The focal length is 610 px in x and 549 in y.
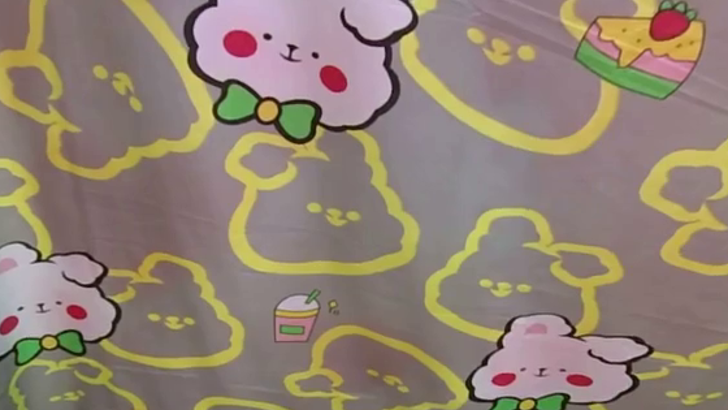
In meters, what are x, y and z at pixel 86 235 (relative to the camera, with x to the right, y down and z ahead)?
(-0.312, 0.037, 0.676)

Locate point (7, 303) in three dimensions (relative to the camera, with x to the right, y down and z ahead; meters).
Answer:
(-0.430, 0.128, 0.702)

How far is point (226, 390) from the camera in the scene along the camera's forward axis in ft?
2.52

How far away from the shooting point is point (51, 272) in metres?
0.71

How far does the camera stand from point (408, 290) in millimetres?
672

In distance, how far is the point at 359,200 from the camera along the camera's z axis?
0.63 metres

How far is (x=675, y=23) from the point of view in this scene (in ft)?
1.70

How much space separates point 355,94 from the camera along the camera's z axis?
569 mm

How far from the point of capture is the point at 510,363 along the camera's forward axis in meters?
0.73

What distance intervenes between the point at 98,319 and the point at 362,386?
34.9 cm

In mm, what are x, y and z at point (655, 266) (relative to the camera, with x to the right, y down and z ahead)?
(282, 68, 613)

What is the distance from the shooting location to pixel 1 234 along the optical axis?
66.5cm

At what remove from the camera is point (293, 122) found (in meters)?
0.61
